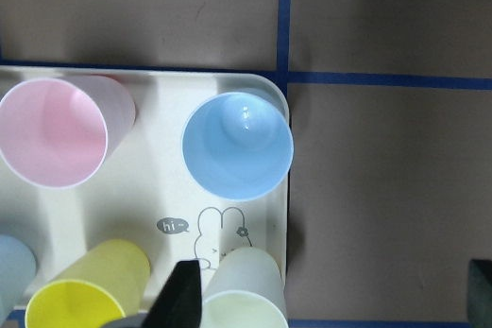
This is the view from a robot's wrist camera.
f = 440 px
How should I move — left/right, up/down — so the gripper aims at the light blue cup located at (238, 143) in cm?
Left 6.7 cm / up 1.1 cm.
